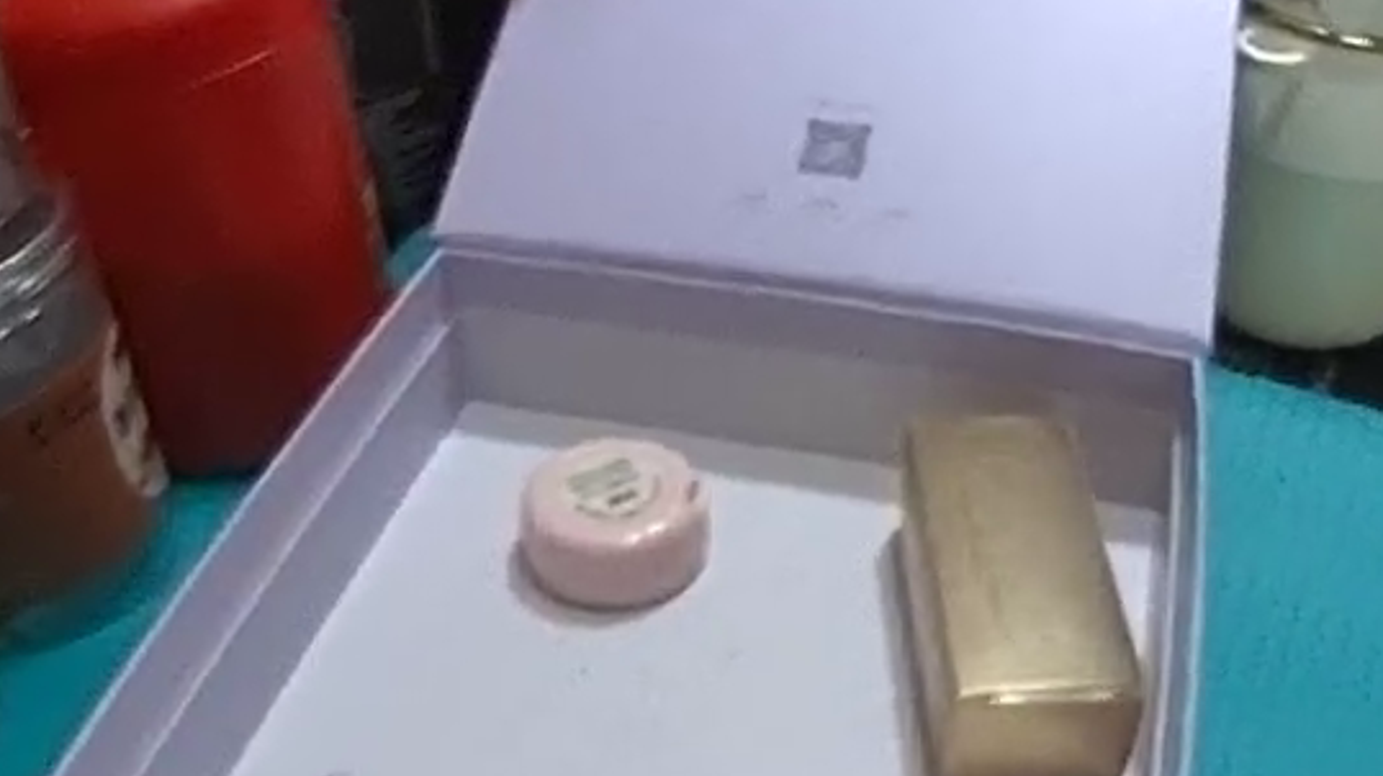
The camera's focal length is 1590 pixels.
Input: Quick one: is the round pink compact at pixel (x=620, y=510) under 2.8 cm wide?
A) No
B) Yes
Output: A)
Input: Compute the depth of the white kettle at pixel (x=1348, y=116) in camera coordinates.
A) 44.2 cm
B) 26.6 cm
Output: A)
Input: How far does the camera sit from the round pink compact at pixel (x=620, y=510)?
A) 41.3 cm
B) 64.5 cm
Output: A)
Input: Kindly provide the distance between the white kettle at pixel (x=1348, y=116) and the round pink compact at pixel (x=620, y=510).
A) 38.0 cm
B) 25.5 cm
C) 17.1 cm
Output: B)
